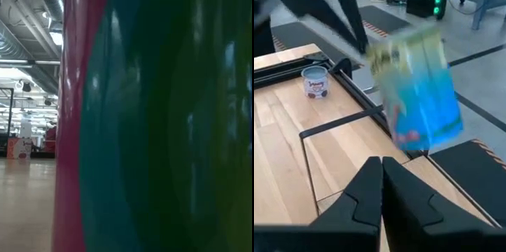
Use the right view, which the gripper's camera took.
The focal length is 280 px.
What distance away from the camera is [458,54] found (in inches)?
110.54

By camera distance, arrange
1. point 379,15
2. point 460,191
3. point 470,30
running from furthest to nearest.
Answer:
1. point 379,15
2. point 470,30
3. point 460,191

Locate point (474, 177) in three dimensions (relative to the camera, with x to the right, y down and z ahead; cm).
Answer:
(51.6, 28.7, 157.9)

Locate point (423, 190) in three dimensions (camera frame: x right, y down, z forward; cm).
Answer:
(1.2, 1.8, 7.7)

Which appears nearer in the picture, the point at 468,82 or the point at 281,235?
the point at 281,235

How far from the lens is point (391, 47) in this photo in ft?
0.714

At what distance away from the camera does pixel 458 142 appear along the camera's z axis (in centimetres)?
182.8

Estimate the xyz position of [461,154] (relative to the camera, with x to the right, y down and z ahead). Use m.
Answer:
(0.483, 0.173, 1.706)

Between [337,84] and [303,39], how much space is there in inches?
102.40

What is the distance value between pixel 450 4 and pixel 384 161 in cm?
414.3

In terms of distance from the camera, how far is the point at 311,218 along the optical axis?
428 millimetres

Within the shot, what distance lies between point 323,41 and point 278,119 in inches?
102.75

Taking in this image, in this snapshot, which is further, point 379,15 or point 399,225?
point 379,15

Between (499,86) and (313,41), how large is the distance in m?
1.942

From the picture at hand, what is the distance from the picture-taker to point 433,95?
23.5cm

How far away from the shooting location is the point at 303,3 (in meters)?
0.218

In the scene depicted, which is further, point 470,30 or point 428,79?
point 470,30

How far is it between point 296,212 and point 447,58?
8.361ft

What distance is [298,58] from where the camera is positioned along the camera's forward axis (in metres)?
0.805

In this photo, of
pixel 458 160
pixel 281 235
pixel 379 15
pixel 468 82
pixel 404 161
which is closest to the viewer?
pixel 281 235

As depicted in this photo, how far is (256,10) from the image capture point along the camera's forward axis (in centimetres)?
22.4

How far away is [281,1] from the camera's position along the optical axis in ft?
0.708

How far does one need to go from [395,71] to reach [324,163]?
338mm
